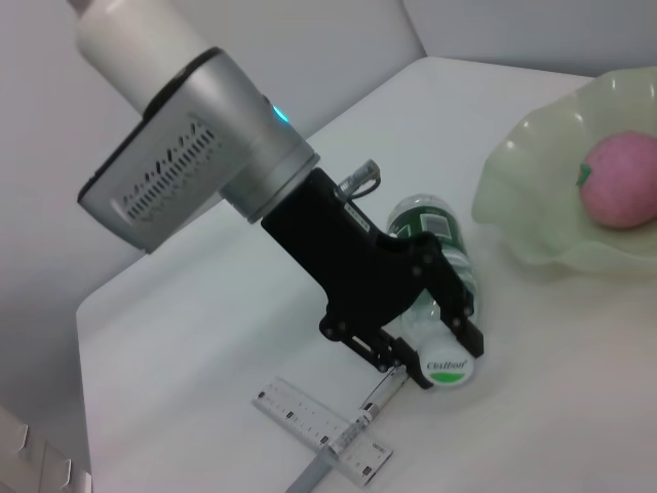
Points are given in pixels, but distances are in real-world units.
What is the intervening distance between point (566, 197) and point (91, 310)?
1.892ft

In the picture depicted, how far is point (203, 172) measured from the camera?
0.995 ft

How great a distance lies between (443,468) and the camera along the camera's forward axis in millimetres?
365

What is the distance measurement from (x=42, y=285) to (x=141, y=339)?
218 millimetres

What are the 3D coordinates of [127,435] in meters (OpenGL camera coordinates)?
(-0.178, -0.162, -0.540)

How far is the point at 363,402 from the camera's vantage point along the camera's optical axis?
1.415 ft

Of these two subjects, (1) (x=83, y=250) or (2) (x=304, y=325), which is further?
(1) (x=83, y=250)

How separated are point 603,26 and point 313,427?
0.452 meters

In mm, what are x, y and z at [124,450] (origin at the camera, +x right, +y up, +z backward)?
(-176, -170, -526)

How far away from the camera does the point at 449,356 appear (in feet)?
1.293

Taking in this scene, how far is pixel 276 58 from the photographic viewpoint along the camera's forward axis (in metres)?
0.822

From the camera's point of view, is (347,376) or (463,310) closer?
(463,310)

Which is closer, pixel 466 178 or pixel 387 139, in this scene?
pixel 466 178

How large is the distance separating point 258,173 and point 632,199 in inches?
9.96

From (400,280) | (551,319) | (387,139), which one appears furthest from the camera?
(387,139)

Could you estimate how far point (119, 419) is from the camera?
0.566m

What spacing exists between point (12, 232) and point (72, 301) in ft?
0.383

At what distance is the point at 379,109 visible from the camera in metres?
0.826

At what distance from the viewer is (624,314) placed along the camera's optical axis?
1.271ft

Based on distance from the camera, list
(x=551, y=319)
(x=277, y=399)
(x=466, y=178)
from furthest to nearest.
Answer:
(x=466, y=178) → (x=277, y=399) → (x=551, y=319)

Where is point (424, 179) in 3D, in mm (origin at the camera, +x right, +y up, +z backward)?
(91, 70, -630)

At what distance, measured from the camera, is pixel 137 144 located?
29.7 centimetres

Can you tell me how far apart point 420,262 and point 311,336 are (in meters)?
0.196
